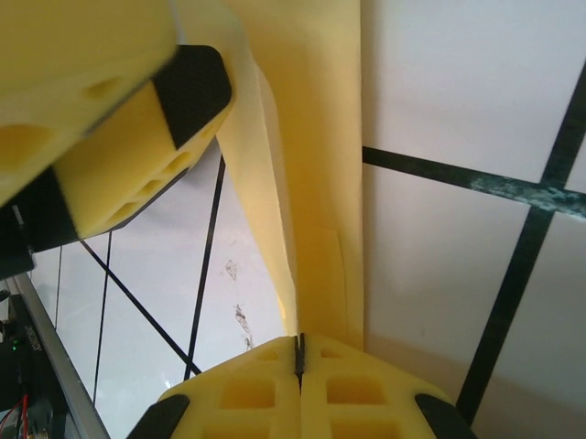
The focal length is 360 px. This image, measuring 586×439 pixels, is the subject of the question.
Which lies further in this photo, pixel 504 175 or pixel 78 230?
pixel 78 230

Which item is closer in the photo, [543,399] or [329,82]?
[543,399]

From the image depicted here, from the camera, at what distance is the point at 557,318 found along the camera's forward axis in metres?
0.064

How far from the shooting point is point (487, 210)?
72mm

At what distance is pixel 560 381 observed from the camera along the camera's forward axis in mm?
64

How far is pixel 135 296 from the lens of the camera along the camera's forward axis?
0.622 feet

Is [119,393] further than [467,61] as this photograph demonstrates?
Yes

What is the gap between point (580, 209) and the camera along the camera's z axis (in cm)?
6.1

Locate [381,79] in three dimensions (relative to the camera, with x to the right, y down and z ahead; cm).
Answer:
(2.2, -3.5, 8.7)

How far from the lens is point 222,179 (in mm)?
133

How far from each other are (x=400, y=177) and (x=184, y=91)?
0.192 feet

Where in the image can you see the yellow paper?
(311, 137)

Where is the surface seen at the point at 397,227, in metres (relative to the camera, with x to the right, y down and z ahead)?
(0.025, 0.001, 0.085)

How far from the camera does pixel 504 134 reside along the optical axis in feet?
0.228

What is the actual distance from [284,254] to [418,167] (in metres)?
0.044

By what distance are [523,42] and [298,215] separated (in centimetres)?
6.3

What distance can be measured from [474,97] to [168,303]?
0.146 metres

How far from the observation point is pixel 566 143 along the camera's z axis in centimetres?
6.3
